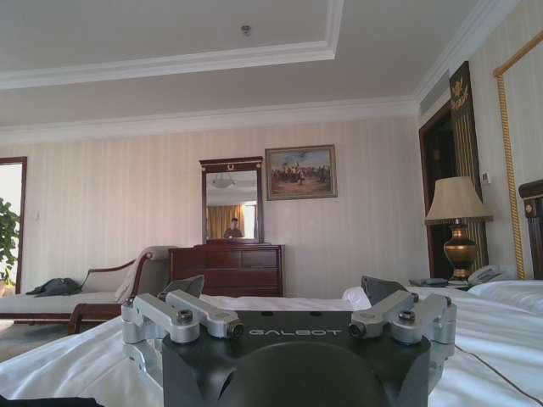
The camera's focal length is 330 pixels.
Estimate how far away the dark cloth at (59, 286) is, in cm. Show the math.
True size: about 46.7 cm
Edges: (34, 288), (79, 285)
Apparent size = sqrt((79 - 34)^2 + (288 - 285)^2) = 45 px
Distance from the camera = focal length * true size / apparent size = 330 * 46.7 / 45 = 342.5 cm
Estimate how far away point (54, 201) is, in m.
3.995
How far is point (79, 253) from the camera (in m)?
3.891
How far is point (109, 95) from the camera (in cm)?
338.4
